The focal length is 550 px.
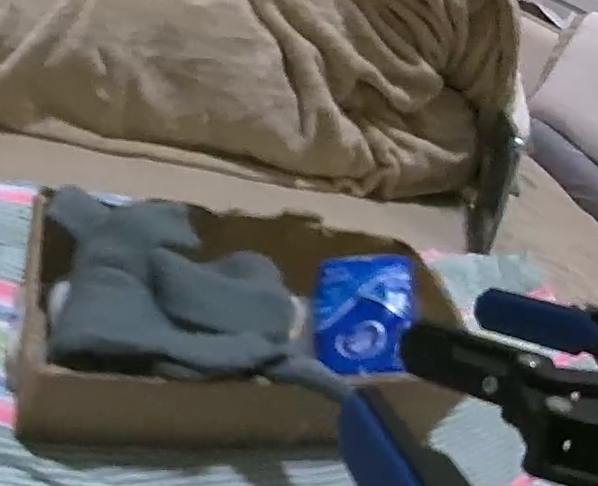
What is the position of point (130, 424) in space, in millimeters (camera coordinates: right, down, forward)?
(-72, 82, 227)

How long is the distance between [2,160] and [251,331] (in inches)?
12.84

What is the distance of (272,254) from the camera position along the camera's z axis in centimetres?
35.2

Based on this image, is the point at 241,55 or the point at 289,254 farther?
the point at 241,55

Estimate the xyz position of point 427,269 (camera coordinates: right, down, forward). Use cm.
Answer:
(9.0, 1.8, 37.3)

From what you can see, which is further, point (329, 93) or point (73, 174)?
point (329, 93)

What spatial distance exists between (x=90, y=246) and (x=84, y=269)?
1.4cm

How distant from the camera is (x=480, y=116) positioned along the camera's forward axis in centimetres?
79.0

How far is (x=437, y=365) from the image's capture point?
0.170 metres

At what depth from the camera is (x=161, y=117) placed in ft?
1.718

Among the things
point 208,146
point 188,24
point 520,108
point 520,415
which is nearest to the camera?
point 520,415

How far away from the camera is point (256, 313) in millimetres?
241

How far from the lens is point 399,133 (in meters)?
0.676

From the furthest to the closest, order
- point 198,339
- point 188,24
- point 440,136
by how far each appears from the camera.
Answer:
point 440,136, point 188,24, point 198,339

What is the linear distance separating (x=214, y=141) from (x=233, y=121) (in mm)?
31

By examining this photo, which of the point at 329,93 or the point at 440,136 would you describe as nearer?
the point at 329,93

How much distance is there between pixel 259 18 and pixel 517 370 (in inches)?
21.06

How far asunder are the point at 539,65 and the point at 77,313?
1818 millimetres

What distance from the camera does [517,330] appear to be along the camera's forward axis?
22.5 centimetres

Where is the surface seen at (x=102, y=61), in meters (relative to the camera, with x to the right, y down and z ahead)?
(-0.178, -0.175, 0.475)

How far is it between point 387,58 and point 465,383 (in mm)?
528

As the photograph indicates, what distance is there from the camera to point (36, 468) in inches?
8.00

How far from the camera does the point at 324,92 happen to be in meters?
0.589
